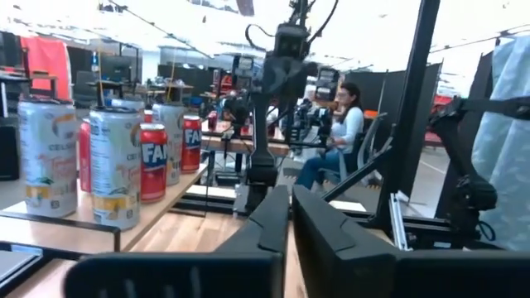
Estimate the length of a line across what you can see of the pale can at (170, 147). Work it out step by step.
True size ≈ 15.6 cm
Edges: (170, 103), (170, 185)
Size in the image = 185 - 103 = 82 px
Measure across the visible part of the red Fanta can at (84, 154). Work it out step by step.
True size ≈ 11.7 cm
Edges: (84, 118), (85, 191)
Size in the image = √((85 - 84)² + (191 - 118)²) = 73 px
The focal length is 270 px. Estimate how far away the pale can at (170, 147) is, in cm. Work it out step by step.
Distance from the camera = focal length × true size / size in the image = 270 × 15.6 / 82 = 51.4 cm
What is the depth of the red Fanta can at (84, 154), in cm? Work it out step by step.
Distance from the camera = focal length × true size / size in the image = 270 × 11.7 / 73 = 43.3 cm
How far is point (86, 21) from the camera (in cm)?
468.7
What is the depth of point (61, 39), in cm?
476.9
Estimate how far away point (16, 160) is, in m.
2.790
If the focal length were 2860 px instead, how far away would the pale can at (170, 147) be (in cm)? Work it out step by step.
Distance from the camera = focal length × true size / size in the image = 2860 × 15.6 / 82 = 544.1 cm
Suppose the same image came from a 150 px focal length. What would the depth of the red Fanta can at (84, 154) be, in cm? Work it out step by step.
Distance from the camera = focal length × true size / size in the image = 150 × 11.7 / 73 = 24.0 cm
